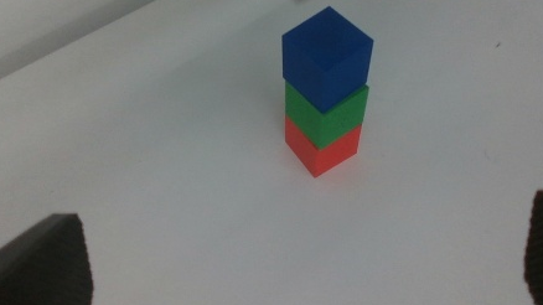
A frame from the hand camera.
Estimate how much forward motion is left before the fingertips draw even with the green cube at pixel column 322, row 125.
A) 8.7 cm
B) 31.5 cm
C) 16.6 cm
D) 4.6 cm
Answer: B) 31.5 cm
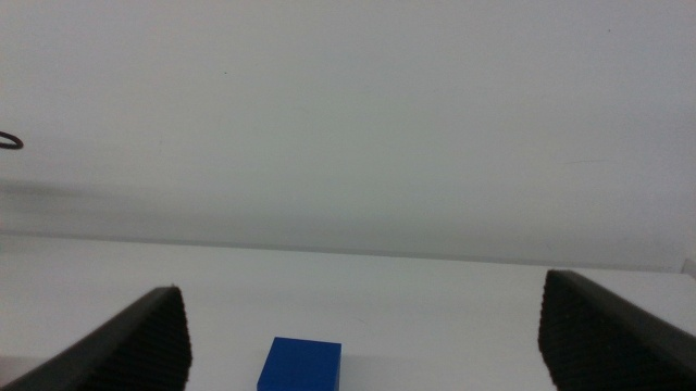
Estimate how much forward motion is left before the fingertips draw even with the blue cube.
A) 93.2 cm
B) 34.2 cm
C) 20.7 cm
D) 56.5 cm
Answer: C) 20.7 cm
